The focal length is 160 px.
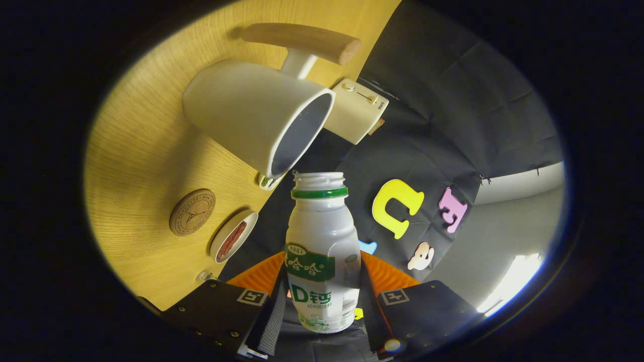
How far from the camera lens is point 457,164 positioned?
2.622 ft

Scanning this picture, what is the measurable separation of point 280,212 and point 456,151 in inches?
44.67

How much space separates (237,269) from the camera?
0.715 m

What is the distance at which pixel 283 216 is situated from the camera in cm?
72.6

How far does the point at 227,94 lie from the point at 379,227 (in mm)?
825

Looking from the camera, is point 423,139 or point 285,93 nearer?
point 285,93

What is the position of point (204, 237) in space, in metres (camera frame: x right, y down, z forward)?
(-0.247, 0.119, 0.261)

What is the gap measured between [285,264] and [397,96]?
3.246 feet

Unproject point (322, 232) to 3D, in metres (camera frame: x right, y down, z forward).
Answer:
(-0.001, 0.030, 0.095)

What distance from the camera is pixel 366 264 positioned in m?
0.110

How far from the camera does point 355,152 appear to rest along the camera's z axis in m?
0.745

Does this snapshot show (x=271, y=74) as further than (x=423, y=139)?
No

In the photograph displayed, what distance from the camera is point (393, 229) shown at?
30.48 inches

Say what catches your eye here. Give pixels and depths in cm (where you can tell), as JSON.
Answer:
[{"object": "white cup", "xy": [251, 113], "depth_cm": 7.2}, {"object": "small white bottle", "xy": [320, 251], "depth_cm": 9.2}, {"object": "cream box-shaped appliance", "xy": [357, 109], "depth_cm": 38.3}, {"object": "round cork coaster", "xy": [191, 211], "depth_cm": 18.1}, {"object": "small white dish", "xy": [233, 242], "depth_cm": 38.4}, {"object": "wooden table", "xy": [141, 151]}]

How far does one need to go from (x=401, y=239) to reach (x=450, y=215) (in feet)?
1.312

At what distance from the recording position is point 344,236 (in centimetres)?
9.8

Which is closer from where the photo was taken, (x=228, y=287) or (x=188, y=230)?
(x=228, y=287)

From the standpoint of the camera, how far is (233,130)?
3.10 inches
